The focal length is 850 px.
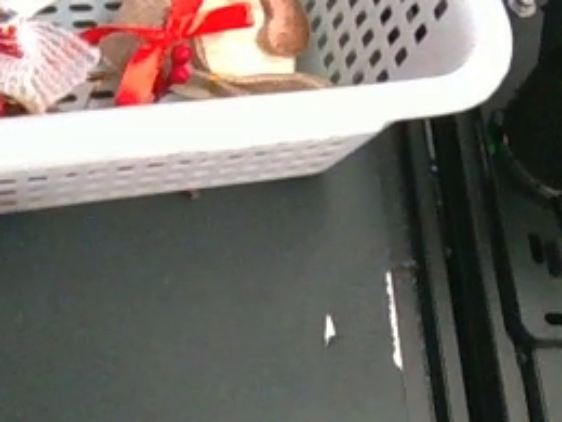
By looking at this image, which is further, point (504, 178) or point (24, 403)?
point (504, 178)

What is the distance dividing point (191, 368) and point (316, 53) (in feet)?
0.53

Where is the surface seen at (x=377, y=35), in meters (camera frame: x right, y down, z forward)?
(0.041, -0.072, 0.366)

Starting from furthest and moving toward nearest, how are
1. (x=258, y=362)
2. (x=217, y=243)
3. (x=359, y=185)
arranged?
(x=359, y=185)
(x=217, y=243)
(x=258, y=362)

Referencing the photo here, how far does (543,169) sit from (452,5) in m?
0.10

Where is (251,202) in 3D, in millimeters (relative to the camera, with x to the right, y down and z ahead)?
(-12, -3, 376)

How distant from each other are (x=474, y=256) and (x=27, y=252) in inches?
7.62

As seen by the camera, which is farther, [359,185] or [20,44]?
[359,185]

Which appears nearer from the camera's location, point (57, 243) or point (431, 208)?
point (57, 243)

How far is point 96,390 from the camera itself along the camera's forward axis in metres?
0.32

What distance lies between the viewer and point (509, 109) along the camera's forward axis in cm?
39.8

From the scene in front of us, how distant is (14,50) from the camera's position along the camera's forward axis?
354mm

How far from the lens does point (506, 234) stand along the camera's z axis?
1.254ft

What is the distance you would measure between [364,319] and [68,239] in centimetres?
12.6

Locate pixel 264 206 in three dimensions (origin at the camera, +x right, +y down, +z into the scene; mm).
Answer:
(-7, -1, 376)

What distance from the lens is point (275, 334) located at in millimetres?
346

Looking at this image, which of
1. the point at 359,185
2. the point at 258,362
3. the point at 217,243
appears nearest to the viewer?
the point at 258,362

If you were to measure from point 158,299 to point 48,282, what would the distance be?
43 mm

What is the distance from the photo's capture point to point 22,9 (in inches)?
14.72

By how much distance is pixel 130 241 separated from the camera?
0.35 m

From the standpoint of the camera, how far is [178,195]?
0.37 metres

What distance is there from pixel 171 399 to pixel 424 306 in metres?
0.12

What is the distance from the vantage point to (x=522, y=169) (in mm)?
390
